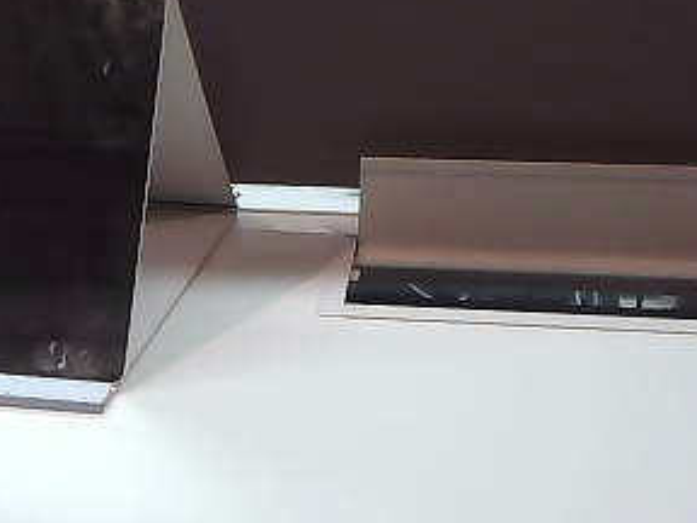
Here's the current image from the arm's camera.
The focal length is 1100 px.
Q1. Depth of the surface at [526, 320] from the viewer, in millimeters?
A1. 591 mm

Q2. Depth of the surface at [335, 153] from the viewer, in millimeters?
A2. 680 mm

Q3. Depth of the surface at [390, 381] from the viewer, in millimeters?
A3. 527 mm

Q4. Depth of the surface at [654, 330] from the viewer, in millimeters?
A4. 583 mm

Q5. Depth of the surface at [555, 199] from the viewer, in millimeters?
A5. 662 mm

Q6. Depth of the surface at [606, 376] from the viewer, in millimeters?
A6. 534 mm

